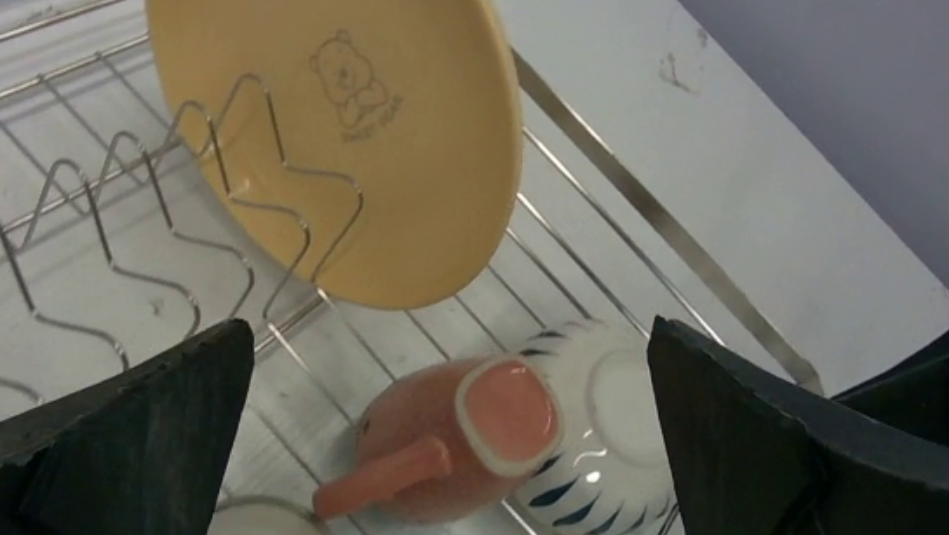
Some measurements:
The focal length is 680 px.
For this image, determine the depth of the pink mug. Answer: 24.3cm
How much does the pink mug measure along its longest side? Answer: 9.9cm
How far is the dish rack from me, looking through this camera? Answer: 32.0cm
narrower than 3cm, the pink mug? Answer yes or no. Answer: no
